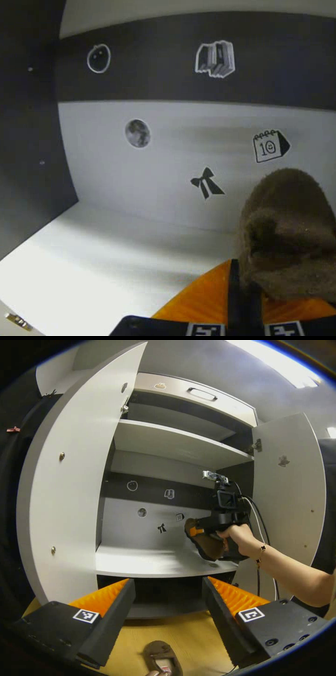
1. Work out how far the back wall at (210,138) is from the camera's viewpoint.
27.8 centimetres.
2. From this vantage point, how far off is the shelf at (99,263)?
28.6 centimetres.
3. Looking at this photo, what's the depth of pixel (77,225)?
37.3 centimetres.
